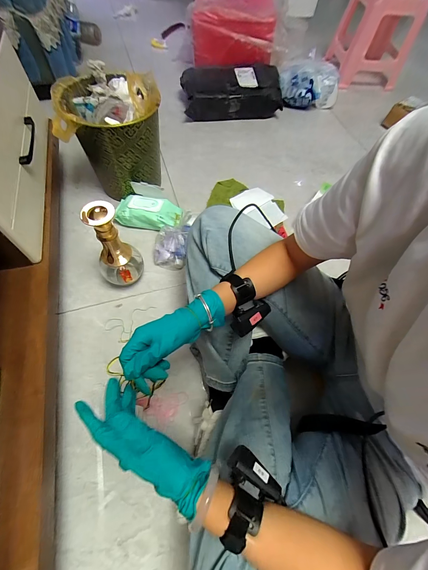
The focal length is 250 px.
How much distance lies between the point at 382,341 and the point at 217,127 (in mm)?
1028

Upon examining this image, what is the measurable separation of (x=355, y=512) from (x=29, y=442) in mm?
478

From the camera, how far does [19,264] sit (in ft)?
1.696

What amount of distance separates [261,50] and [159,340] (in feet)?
4.228

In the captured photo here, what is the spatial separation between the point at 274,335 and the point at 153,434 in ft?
1.009

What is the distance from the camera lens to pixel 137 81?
579 mm

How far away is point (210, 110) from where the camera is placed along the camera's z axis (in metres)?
0.982

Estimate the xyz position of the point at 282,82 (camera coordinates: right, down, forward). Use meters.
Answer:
(0.273, -0.805, 1.014)

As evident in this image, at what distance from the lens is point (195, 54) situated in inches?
43.34

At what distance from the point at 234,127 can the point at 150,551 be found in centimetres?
125.9

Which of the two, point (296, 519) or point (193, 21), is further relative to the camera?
point (193, 21)

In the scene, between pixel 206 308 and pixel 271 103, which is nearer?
pixel 206 308

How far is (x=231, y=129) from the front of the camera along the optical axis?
1013 millimetres

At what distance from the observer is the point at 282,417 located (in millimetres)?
433

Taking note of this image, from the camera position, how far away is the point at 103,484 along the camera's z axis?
47.6cm

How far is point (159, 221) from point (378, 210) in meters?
0.570

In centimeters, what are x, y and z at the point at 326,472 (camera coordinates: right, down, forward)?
(16.4, 27.4, 37.2)

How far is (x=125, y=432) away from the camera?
0.272 meters

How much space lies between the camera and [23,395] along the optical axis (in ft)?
1.367

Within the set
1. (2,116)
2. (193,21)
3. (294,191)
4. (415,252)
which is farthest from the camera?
(193,21)

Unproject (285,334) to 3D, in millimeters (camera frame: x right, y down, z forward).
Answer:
(139, 97, 498)

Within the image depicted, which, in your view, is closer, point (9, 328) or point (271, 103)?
point (9, 328)

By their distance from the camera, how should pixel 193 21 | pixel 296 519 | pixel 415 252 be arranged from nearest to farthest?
pixel 415 252 < pixel 296 519 < pixel 193 21
